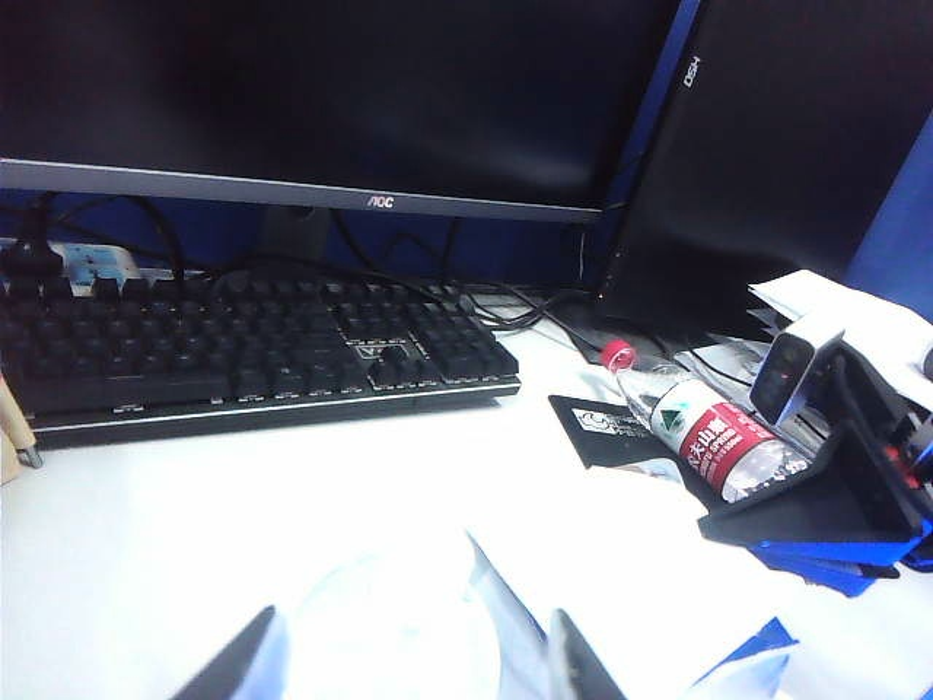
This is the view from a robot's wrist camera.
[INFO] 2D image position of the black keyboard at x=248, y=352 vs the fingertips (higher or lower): Higher
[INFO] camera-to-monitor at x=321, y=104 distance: 17.9 inches
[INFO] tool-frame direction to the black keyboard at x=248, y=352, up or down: Down
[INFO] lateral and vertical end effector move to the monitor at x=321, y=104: 4.0 inches left and 0.3 inches up
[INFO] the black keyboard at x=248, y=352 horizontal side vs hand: Left
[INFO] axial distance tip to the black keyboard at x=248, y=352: 13.0 inches
